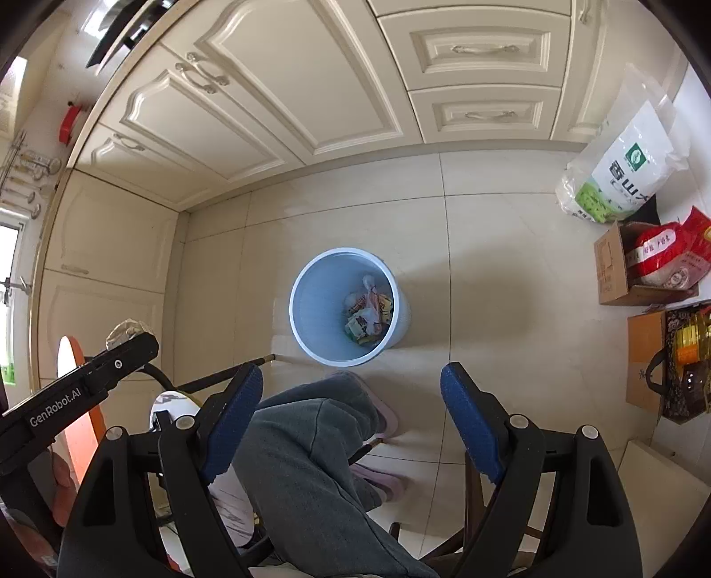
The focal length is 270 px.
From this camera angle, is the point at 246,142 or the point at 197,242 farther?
the point at 197,242

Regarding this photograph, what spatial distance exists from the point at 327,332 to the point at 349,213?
0.41 meters

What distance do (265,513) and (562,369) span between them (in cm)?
78.0

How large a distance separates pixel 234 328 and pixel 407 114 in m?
0.96

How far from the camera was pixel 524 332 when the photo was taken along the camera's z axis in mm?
632

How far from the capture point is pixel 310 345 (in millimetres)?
593

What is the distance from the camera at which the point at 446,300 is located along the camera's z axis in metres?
0.72

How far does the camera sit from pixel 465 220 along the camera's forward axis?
2.387 ft

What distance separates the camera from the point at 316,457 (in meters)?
0.40

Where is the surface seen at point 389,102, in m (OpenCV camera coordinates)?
(0.100, -0.476, 0.563)

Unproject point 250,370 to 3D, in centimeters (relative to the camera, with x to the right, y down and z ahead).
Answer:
(-4.0, 3.2, 10.3)

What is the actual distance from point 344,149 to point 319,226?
10.78 inches

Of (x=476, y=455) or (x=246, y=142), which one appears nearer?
(x=476, y=455)

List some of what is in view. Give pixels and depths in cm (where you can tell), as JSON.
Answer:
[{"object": "paper", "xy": [125, 331]}, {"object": "bin", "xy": [307, 307], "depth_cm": 64.9}]

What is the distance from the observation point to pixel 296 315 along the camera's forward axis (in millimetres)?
608

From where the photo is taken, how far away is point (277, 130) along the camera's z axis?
0.69m

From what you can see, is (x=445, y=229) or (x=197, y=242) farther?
(x=197, y=242)

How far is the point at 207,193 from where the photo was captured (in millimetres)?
1057
